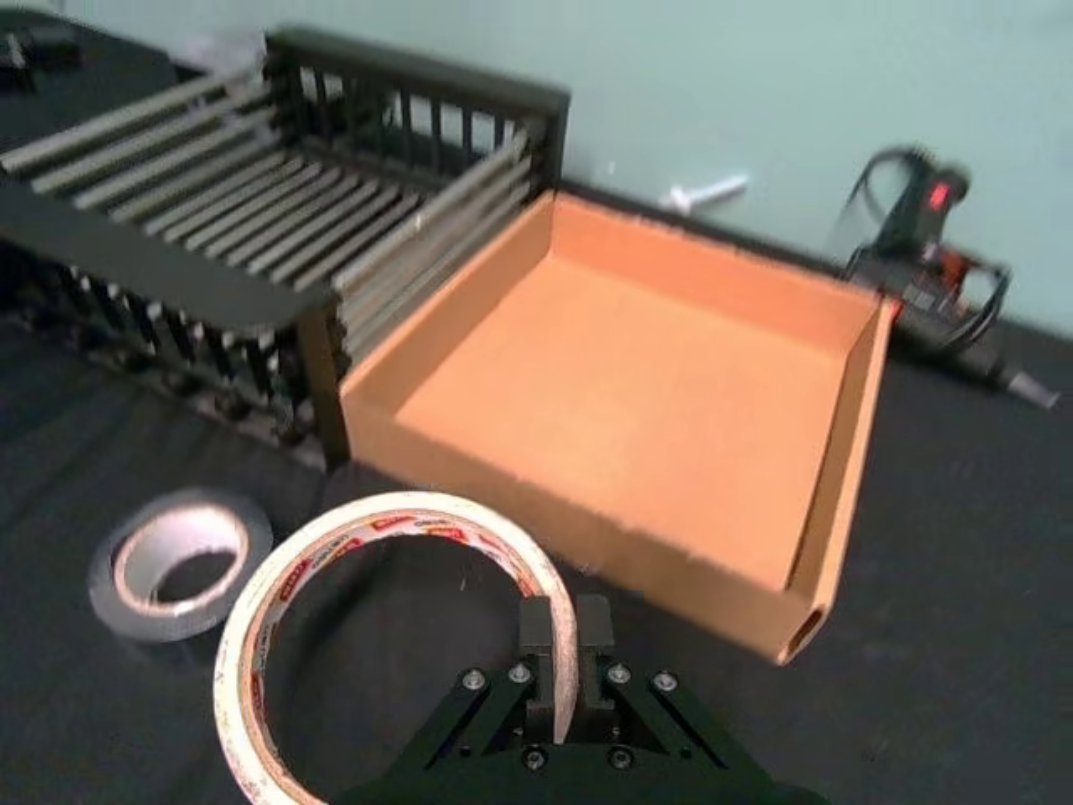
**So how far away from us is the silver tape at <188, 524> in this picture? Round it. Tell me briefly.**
Looks like 9 inches.

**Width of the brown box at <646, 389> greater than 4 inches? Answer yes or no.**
Yes

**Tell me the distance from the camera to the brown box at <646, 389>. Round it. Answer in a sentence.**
The camera is 13 inches from the brown box at <646, 389>.

